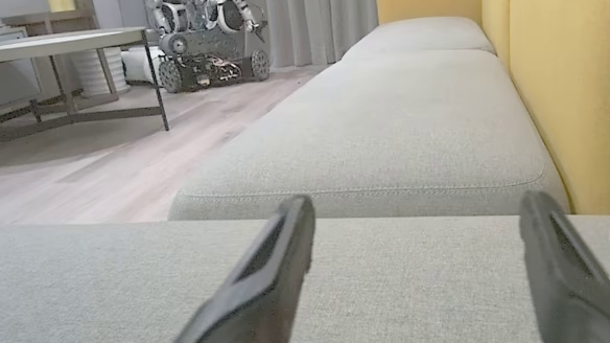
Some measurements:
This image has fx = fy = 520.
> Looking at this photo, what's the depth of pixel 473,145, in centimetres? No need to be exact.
About 70 centimetres from the camera.
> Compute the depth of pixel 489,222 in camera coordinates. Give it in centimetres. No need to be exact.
It's about 46 centimetres away.
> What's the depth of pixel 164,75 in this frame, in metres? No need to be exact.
It's 3.58 metres away.
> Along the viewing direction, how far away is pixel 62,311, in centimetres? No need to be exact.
It's about 42 centimetres away.
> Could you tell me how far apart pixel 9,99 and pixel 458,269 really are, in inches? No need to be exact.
It comes to 115 inches.
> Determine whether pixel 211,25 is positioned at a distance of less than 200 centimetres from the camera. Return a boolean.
false
